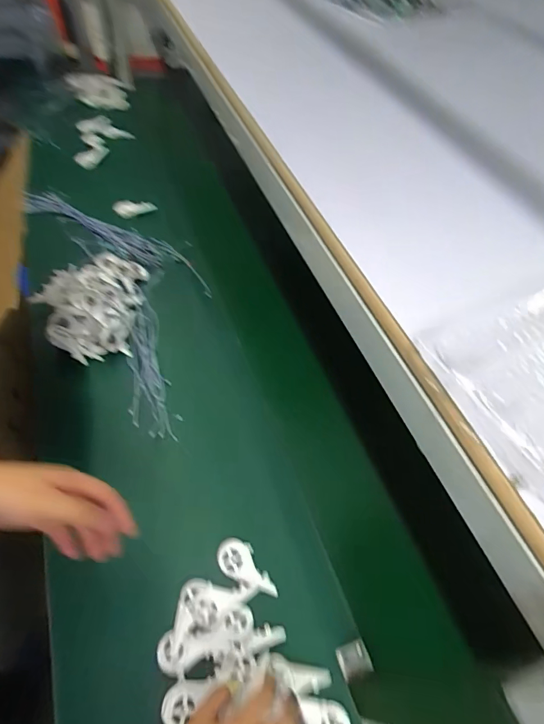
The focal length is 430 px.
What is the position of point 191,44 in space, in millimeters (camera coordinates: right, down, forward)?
(-112, -445, 599)

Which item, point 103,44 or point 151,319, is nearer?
point 151,319

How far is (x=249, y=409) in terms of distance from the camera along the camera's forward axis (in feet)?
2.926

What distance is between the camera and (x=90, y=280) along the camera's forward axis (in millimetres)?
866

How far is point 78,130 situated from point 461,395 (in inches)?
52.69

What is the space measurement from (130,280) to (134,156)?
21.71 inches

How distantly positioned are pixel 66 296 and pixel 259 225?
45.0 centimetres

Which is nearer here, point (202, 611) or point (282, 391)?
point (202, 611)

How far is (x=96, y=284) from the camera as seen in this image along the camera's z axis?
86.3cm

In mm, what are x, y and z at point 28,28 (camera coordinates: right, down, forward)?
(-759, -1041, 1335)

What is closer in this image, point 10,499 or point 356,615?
point 10,499

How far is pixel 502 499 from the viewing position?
252 millimetres

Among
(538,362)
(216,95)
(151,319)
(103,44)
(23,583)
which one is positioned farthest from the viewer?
(103,44)

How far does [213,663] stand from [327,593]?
0.624 feet

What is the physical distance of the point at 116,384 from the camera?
0.827m

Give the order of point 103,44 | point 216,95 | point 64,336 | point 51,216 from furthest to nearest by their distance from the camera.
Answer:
point 103,44 → point 51,216 → point 64,336 → point 216,95

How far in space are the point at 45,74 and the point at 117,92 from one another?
0.255 m

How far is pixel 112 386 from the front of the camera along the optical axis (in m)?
0.829

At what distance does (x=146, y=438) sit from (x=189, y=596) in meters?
0.346

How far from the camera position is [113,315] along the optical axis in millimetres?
817

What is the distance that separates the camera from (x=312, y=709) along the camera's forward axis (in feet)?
1.730

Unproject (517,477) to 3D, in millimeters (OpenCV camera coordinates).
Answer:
(143, 67, 249)

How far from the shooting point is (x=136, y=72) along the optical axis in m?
1.531
